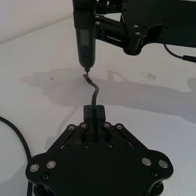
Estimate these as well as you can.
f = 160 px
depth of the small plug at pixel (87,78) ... 31 cm
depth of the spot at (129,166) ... 10 cm
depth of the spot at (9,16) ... 34 cm
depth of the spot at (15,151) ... 22 cm
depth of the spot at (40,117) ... 25 cm
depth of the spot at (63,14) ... 47 cm
